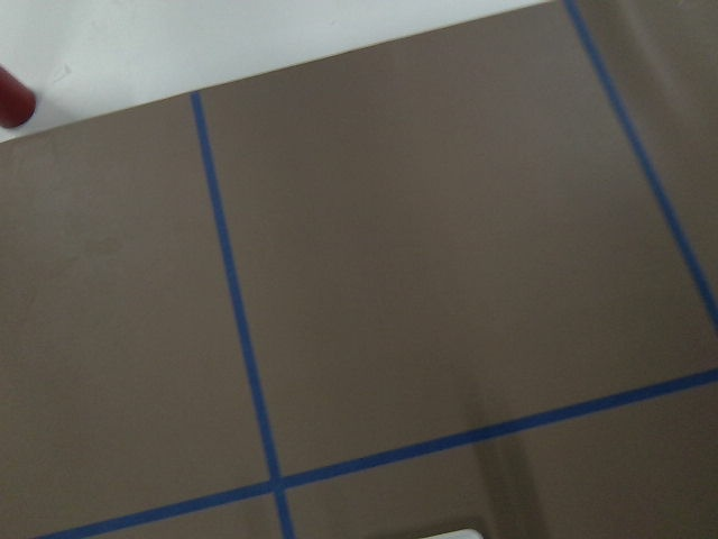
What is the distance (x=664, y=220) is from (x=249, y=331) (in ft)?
1.284

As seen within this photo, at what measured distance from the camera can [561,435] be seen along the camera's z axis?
43.5 centimetres

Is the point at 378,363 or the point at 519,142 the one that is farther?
the point at 519,142

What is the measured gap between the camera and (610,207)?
481 mm

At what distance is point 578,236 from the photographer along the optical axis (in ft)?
1.562

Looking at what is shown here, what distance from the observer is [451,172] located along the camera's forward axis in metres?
0.501

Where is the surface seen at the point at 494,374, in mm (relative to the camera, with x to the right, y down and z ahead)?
(116, 88, 451)

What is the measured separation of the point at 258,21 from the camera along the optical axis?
0.688 meters

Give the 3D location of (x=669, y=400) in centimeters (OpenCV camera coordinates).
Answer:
(25.9, 10.7, 43.5)

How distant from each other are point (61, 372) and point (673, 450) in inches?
21.18

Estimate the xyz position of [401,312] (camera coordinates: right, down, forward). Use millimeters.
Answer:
(37, 36, 471)

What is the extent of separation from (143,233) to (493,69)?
384mm

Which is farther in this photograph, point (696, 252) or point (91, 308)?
point (91, 308)

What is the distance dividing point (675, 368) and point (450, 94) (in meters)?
0.324

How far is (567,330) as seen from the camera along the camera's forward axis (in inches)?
17.94

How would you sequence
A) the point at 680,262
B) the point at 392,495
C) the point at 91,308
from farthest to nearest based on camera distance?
the point at 91,308 → the point at 680,262 → the point at 392,495

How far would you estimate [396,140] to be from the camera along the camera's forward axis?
51.4 cm

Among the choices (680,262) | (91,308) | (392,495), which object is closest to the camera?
(392,495)

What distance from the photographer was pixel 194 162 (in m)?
0.525

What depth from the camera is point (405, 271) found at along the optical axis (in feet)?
1.575

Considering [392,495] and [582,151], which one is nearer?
[392,495]

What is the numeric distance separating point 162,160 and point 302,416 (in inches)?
11.47

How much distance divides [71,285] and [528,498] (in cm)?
45.6
